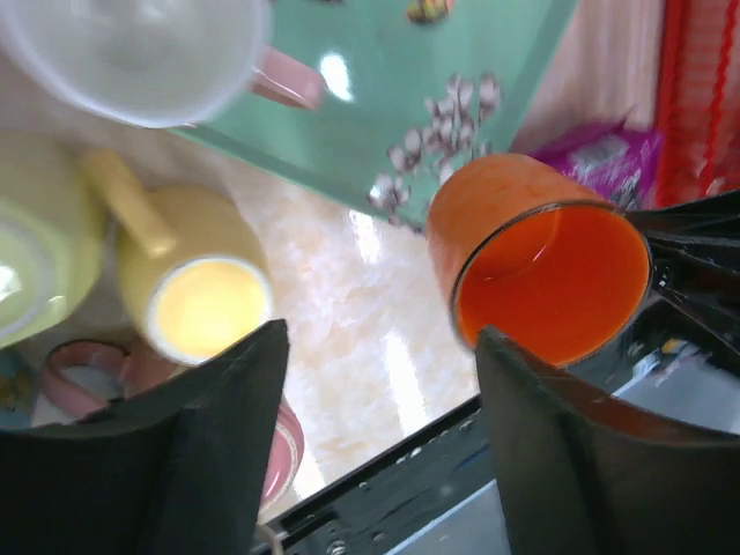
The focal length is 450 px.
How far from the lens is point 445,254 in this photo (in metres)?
0.203

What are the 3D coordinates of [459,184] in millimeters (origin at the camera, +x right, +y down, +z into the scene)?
(41, -46, 220)

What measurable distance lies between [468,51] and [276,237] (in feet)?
0.647

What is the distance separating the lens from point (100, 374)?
0.282m

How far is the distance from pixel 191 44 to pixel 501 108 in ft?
0.853

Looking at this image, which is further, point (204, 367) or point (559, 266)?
point (559, 266)

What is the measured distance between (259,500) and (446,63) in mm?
312

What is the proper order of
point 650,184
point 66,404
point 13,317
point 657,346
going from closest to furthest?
point 13,317, point 66,404, point 650,184, point 657,346

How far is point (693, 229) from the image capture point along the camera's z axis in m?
0.206

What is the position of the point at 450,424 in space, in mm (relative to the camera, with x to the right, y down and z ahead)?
(79, 156, 479)

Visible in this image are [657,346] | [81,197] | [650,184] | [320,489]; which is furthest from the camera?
[657,346]

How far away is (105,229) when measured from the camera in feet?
0.706

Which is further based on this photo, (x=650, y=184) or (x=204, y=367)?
(x=650, y=184)

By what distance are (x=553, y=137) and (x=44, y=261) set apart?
39.1cm

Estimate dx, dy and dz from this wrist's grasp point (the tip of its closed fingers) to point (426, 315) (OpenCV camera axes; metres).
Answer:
(0.044, 0.014, 0.259)

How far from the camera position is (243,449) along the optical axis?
0.104 m

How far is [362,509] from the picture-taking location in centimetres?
45.5

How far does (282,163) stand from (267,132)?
0.022 m

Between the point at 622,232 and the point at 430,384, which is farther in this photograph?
the point at 430,384

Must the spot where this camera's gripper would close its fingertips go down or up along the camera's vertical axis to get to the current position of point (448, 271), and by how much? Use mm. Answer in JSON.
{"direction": "up", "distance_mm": 22}

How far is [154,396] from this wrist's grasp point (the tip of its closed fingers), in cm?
7.6

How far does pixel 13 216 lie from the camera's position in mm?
154

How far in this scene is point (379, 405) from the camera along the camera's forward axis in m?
0.420

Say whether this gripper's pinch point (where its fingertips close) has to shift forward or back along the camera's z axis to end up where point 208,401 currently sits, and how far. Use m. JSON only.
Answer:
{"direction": "back", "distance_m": 0.065}

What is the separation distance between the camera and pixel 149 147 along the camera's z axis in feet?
0.855

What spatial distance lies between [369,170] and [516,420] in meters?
0.256

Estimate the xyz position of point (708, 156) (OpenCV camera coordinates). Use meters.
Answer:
(0.323, -0.118, 0.434)
